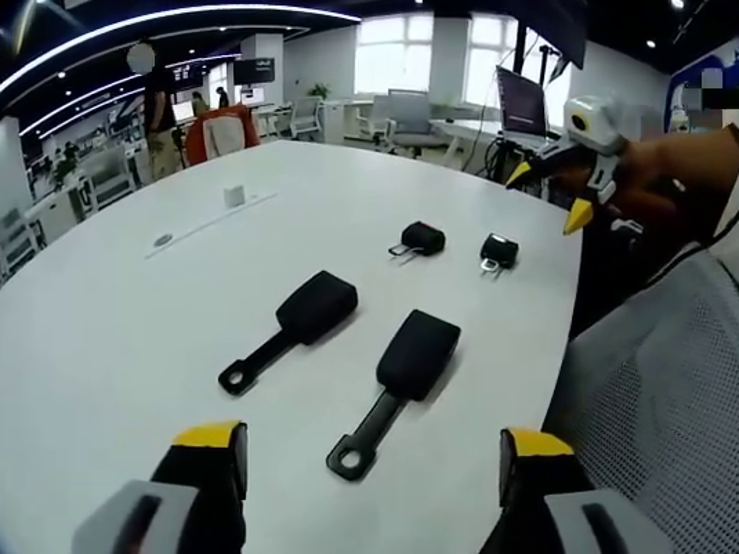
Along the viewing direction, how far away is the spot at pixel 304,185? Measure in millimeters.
It's 596 millimeters away.
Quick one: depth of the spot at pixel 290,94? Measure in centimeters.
500.8 centimeters, roughly.
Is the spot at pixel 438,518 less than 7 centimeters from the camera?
no
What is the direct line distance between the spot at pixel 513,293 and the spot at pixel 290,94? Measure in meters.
Close to 6.262 meters.
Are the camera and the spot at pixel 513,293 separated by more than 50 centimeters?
no
